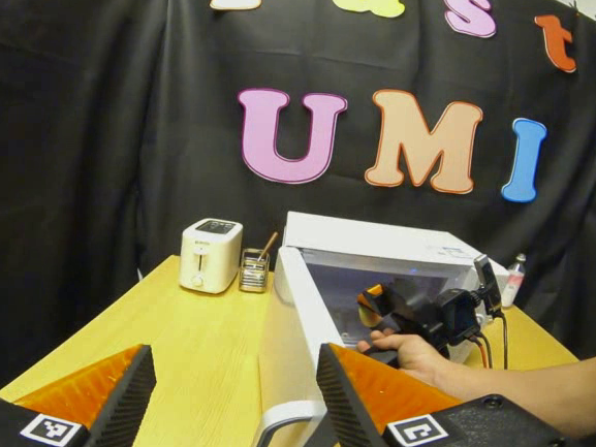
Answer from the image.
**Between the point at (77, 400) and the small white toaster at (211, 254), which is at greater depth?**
It's the small white toaster at (211, 254).

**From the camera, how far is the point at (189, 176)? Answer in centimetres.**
Looks like 95.5 cm.

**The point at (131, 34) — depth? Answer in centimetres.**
70.6 cm from the camera.

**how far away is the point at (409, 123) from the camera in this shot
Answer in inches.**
It's 34.2 in away.

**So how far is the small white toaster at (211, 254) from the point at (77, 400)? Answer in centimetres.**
Roughly 65.9 cm.

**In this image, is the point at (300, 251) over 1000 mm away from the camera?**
No

